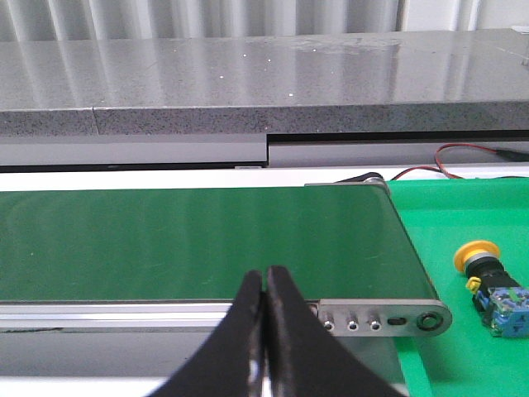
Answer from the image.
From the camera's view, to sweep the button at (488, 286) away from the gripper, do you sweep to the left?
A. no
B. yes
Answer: A.
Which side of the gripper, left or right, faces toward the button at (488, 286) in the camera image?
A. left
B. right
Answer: B.
